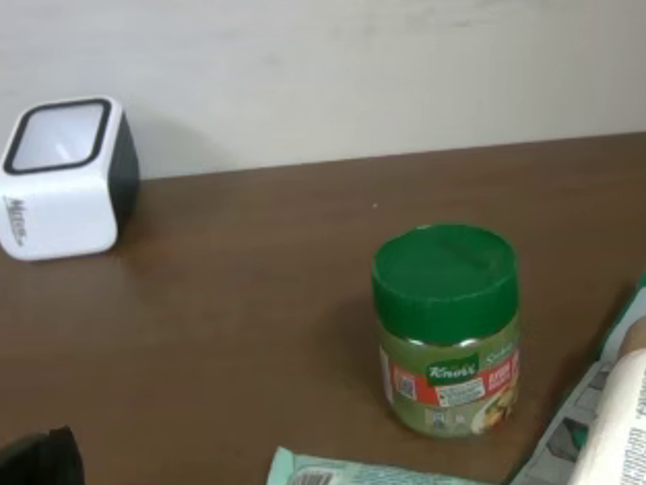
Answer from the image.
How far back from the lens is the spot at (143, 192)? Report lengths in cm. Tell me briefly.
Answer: It's 62.1 centimeters away.
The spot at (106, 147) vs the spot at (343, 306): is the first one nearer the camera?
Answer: no
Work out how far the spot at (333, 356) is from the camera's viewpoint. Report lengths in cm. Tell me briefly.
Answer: Estimated at 38.4 centimeters.
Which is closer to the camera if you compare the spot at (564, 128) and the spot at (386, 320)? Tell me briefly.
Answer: The spot at (386, 320) is nearer.
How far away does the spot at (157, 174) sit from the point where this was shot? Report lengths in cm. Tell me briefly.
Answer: The camera is 65.4 centimeters from the spot at (157, 174).
